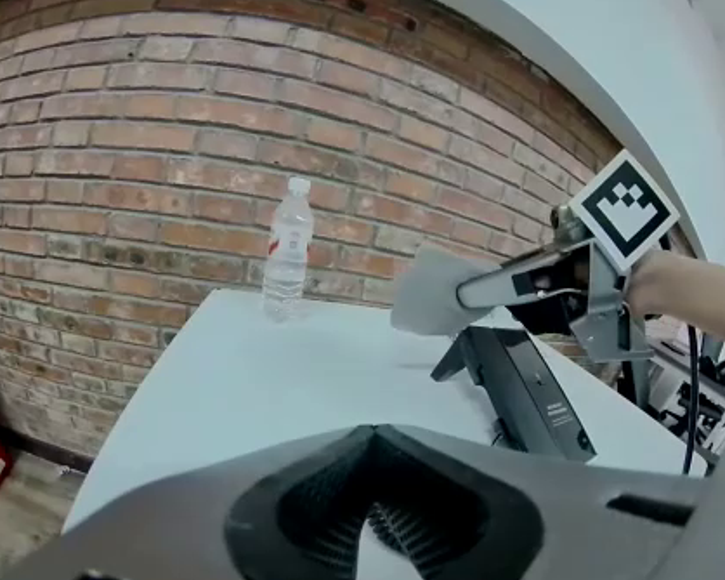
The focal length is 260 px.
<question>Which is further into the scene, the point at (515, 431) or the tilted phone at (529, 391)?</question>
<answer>The tilted phone at (529, 391) is further away.</answer>
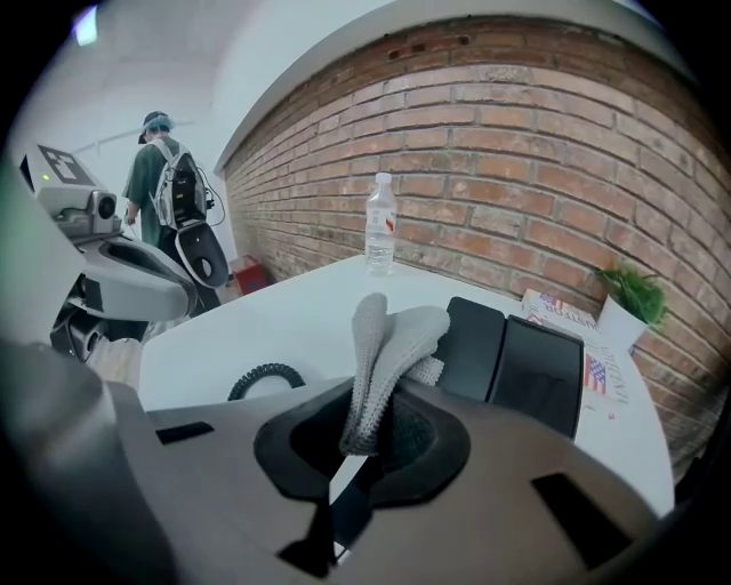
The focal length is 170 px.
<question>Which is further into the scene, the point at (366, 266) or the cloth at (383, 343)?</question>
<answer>The point at (366, 266) is further away.</answer>
